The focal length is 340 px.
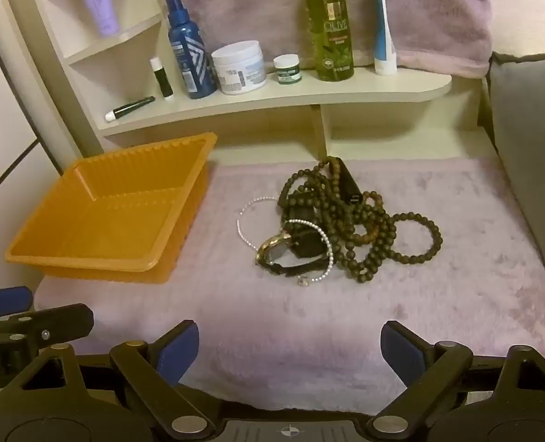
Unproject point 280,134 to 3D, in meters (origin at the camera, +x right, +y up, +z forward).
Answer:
(0.012, 0.135, 0.525)

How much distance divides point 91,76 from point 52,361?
516 millimetres

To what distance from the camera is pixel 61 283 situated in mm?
397

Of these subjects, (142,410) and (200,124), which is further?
(200,124)

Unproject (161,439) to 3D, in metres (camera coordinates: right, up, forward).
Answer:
(-0.021, -0.040, 0.052)

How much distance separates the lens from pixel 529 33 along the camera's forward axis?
0.332 metres

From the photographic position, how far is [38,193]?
585mm

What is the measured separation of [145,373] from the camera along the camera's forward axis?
0.071 m

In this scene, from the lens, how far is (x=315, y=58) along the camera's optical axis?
1.293 feet

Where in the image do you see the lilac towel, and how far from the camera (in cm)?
(449, 293), 27.2 cm

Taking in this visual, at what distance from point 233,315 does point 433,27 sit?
413 mm

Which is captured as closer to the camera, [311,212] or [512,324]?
[512,324]

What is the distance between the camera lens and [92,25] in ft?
1.414

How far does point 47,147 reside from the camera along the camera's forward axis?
60.3cm

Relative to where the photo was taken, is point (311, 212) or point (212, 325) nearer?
point (212, 325)

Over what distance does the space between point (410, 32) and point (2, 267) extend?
76.6 cm

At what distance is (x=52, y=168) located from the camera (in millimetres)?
618

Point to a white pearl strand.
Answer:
(240, 231)

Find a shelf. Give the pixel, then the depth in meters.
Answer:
[335,92], 0.376 meters

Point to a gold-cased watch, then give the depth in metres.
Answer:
[276, 249], 0.342 metres

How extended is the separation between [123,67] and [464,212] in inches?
21.47
